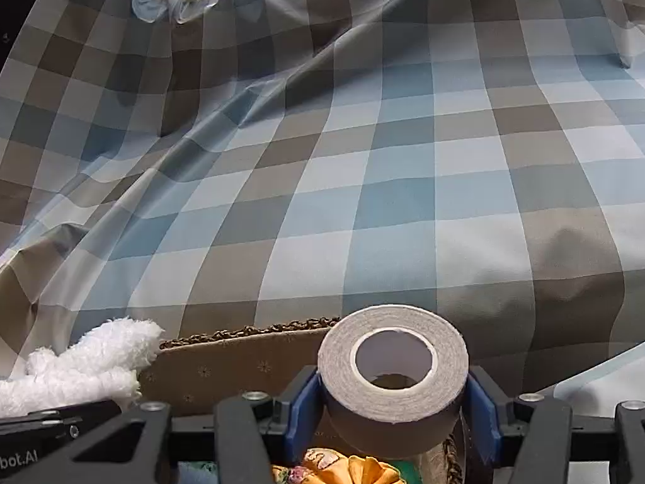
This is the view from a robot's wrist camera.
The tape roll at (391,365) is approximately 42 millimetres in width.
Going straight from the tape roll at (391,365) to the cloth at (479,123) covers 355 millimetres.
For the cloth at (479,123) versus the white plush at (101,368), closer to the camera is the white plush.
